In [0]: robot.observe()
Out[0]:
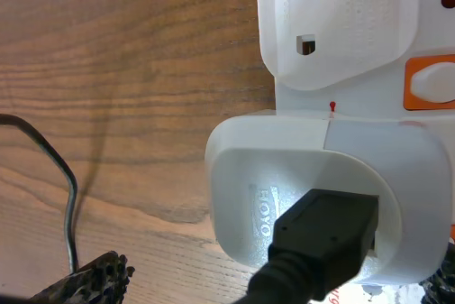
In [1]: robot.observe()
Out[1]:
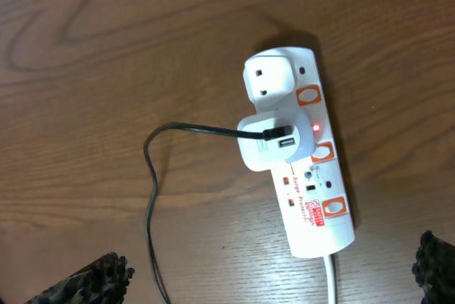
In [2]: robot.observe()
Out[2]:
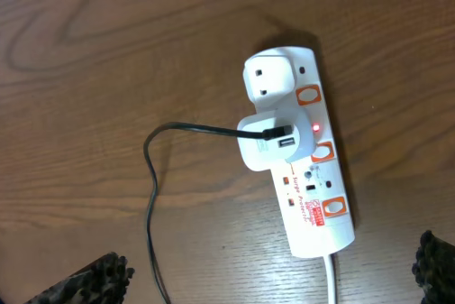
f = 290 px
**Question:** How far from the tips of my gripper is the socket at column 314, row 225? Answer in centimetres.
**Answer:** Around 20.1 cm

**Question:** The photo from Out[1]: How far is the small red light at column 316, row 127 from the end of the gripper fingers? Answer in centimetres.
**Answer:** Around 19.6 cm

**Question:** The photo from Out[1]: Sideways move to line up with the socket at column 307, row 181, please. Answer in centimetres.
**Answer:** Right 4.5 cm

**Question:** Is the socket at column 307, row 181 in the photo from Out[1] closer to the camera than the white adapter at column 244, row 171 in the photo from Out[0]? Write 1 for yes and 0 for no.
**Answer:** 0

